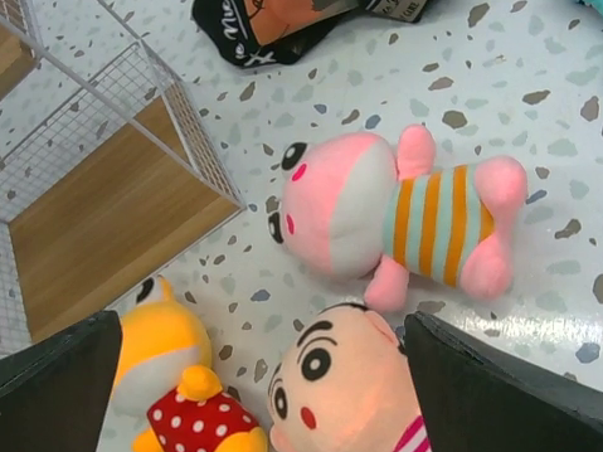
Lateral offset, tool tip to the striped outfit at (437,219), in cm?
right by 11.8
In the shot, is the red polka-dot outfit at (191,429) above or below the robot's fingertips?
below
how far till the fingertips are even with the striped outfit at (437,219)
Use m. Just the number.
0.154
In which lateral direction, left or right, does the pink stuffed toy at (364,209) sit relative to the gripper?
right
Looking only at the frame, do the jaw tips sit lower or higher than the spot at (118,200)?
lower
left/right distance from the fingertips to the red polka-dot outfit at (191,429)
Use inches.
left by 2.1
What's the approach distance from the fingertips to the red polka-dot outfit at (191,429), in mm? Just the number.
59
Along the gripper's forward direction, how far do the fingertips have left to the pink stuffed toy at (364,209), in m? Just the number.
0.168
